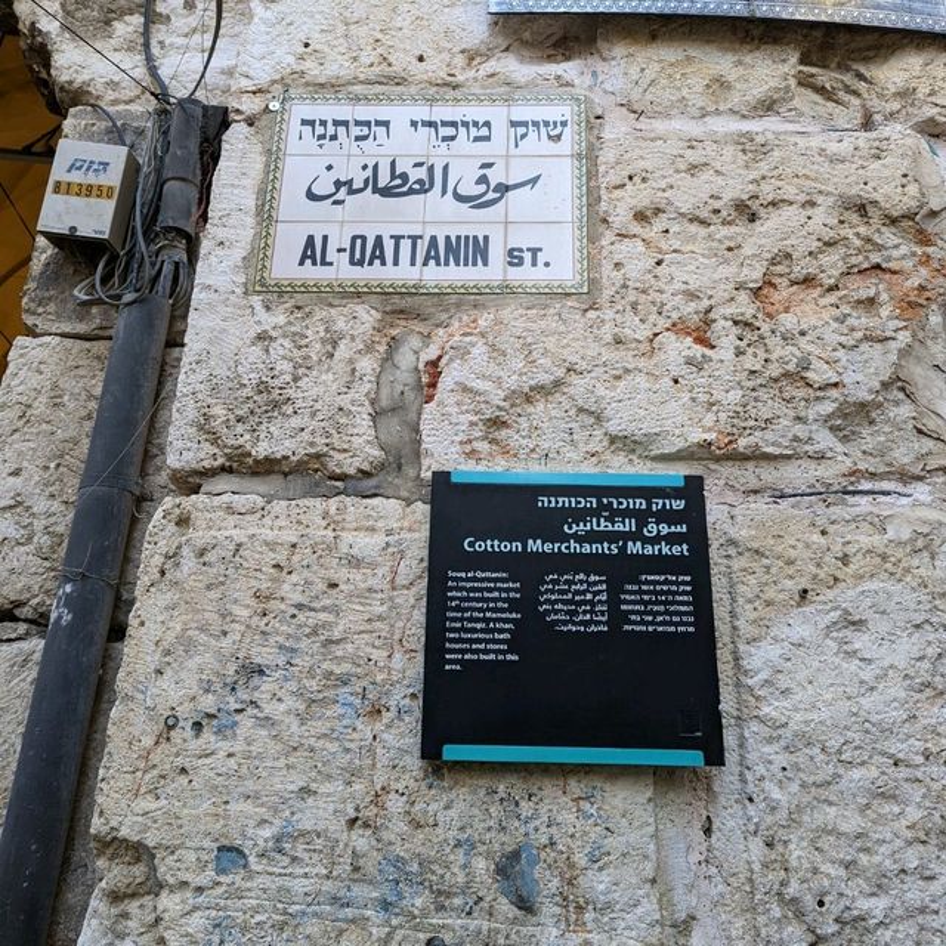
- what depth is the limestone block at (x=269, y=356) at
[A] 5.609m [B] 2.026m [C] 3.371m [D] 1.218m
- B
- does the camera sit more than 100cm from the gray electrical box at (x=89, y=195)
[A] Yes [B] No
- A
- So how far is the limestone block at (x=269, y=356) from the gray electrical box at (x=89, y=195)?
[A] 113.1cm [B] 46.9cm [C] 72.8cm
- B
